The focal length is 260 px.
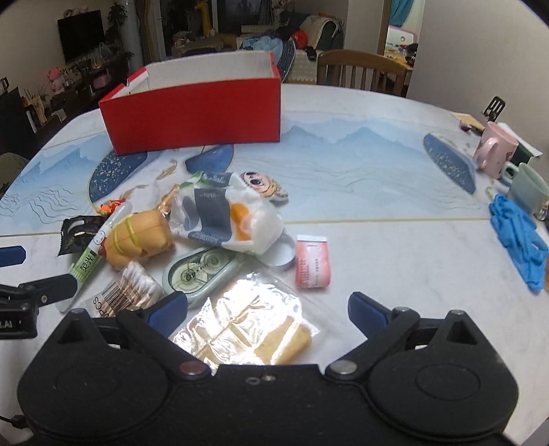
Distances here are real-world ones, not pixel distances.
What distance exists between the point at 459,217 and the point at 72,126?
0.882 metres

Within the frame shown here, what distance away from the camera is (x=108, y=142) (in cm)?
40.9

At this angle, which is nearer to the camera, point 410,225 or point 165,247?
point 165,247

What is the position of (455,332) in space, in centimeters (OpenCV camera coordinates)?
(6.9, 3.6, 7.1)

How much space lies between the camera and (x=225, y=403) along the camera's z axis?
0.045 metres

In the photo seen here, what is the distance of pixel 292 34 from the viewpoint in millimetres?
1673

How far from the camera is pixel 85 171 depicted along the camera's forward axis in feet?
1.161

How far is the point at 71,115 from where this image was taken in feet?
6.599

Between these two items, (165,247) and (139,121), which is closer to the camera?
(165,247)

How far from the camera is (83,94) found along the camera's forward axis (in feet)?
7.212

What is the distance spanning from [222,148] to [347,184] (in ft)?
0.639

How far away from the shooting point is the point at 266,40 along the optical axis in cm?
151.1

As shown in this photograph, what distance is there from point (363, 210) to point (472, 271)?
0.529 feet

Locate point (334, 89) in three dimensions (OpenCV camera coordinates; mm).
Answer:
(163, -365, 558)

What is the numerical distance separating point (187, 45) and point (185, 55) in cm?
28.3

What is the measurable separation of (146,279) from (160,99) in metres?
0.254

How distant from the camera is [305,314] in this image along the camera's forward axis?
21.2 centimetres

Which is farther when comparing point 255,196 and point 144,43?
point 144,43

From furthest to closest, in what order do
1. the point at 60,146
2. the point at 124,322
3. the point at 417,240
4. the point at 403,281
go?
the point at 60,146 → the point at 417,240 → the point at 403,281 → the point at 124,322

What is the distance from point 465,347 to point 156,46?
5269 millimetres

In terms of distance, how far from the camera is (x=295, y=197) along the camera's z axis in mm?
301

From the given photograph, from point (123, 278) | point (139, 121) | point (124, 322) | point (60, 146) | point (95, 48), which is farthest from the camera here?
point (95, 48)

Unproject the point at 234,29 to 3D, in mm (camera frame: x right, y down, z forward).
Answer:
(-625, -3620, 3408)
